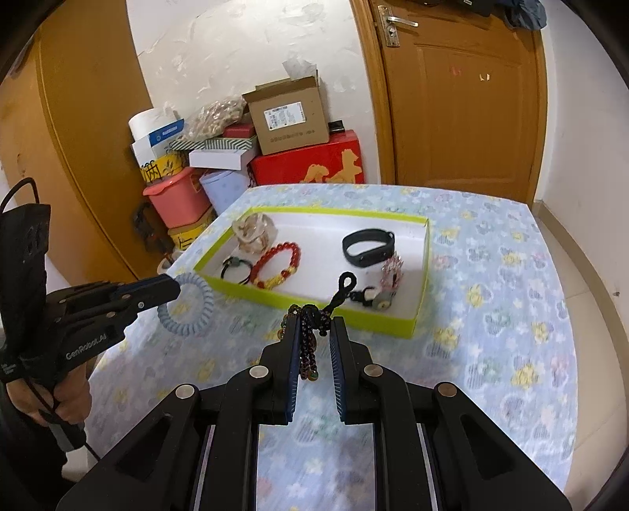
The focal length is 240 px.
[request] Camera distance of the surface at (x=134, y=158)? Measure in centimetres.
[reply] about 70.7 centimetres
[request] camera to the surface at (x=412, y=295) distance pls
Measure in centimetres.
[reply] about 23.7 centimetres
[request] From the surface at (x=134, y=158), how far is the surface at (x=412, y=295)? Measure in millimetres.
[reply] about 1051 millimetres
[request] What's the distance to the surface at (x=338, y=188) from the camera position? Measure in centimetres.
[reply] about 44.0 centimetres
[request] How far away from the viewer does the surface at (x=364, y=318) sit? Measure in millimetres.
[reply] about 206 millimetres
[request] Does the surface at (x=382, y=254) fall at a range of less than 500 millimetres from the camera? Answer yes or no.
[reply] yes
